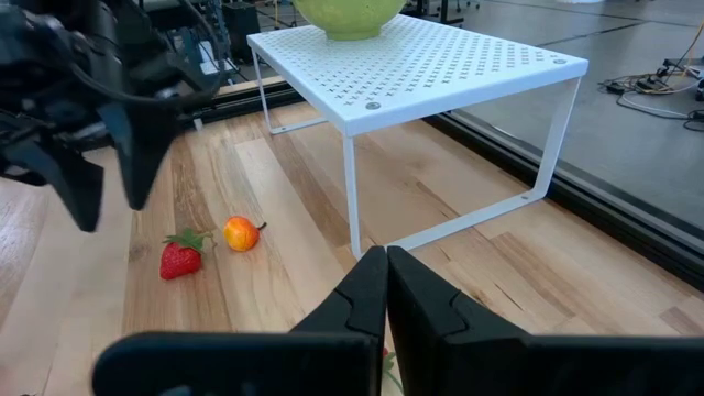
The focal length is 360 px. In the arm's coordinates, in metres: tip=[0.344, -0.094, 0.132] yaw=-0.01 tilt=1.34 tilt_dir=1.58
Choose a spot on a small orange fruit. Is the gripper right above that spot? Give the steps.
Small orange fruit: at (240, 233)
Spot straight below the gripper: below the picture
Offset right in the picture ~ -0.125 m
Offset up in the picture ~ 0.172 m
Picture right, in the arm's axes = (cos(yaw), sin(yaw)) = (cos(-0.01), sin(-0.01)) = (1.000, -0.010)
Picture up, in the arm's axes = (-sin(yaw), cos(yaw)) = (0.010, 1.000)
Move = offset right * picture right + offset up * picture up = -0.125 * (1.000, -0.010) + 0.172 * (0.010, 1.000) = (-0.123, 0.173) m
New position = tip + move = (0.344, -0.094) + (-0.123, 0.173) = (0.221, 0.079) m
Length of the move = sqrt((-0.123)**2 + 0.173**2) = 0.212 m
Lined up (within 0.02 m)? 0.212 >= 0.02, so no
